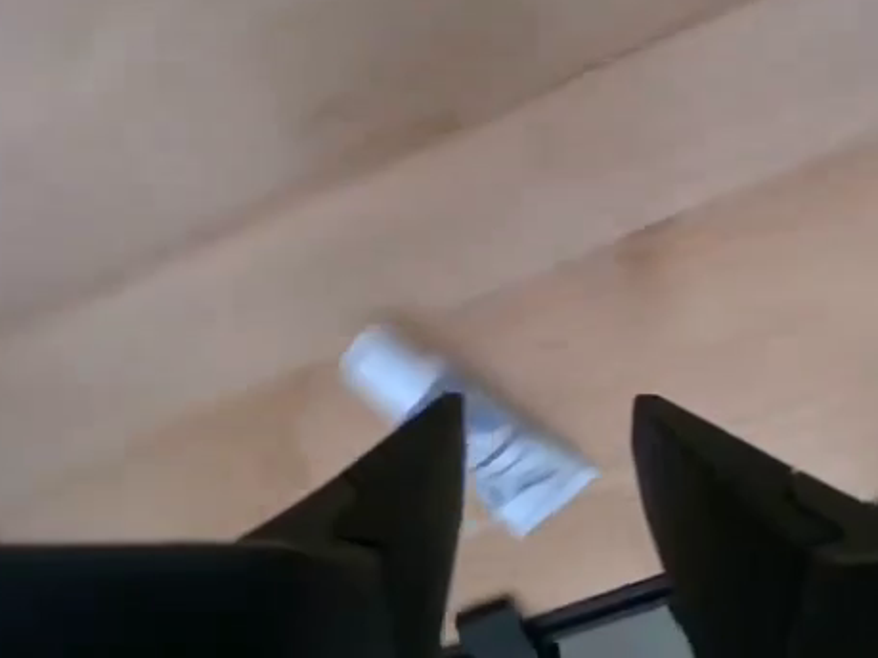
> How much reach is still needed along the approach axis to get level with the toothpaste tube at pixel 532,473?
4.0in.
